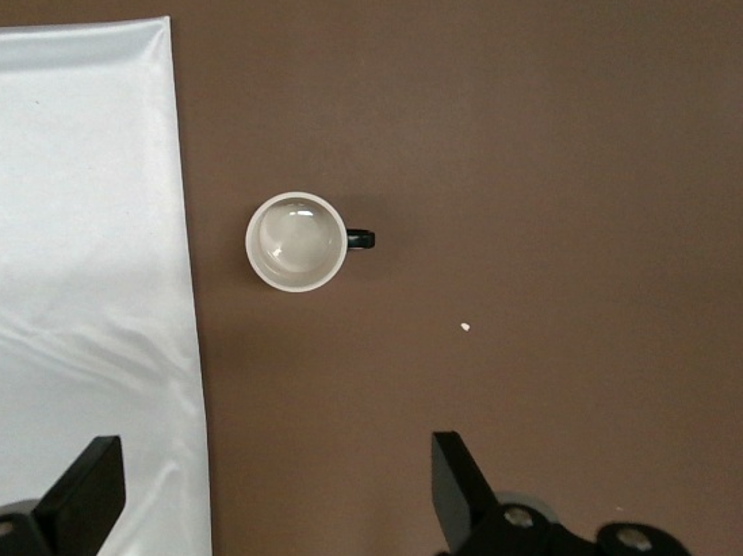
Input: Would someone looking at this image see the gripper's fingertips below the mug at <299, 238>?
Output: Yes.
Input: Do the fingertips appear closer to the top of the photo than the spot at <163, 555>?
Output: Yes.
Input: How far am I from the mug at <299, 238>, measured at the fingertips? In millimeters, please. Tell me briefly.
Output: From the fingertips, the distance to the mug at <299, 238> comes to 416 millimeters.
